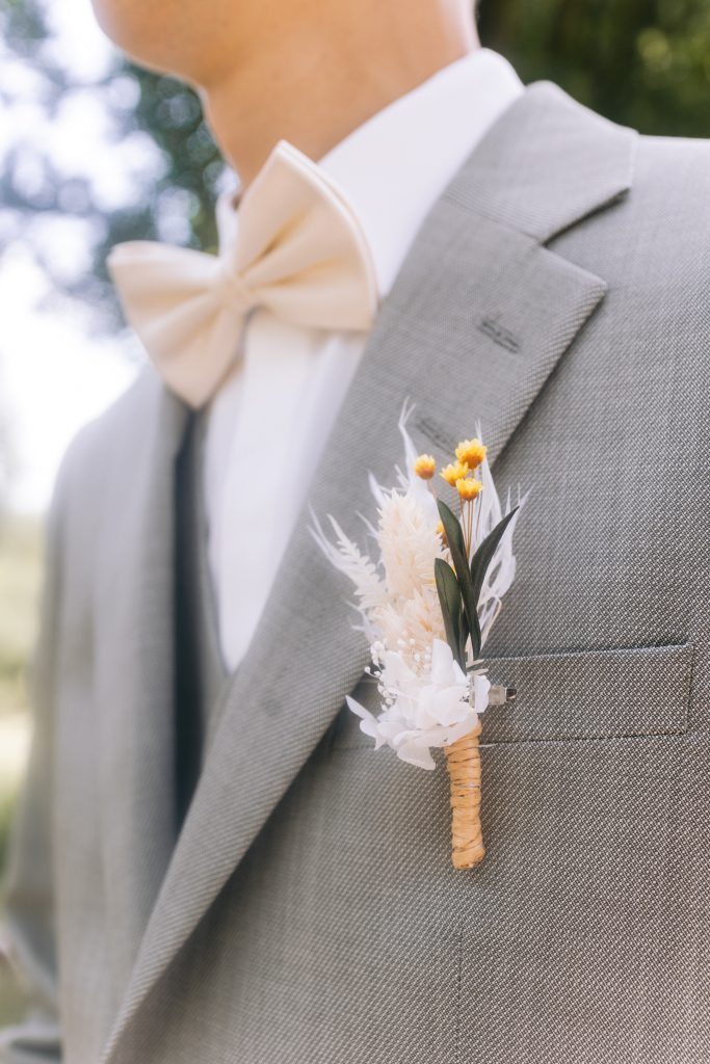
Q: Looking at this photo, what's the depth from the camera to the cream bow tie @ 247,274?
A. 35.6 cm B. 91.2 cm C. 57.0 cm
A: C. 57.0 cm
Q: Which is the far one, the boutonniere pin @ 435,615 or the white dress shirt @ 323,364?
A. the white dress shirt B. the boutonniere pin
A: A. the white dress shirt
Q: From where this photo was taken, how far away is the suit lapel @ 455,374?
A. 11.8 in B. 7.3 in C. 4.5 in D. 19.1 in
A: D. 19.1 in
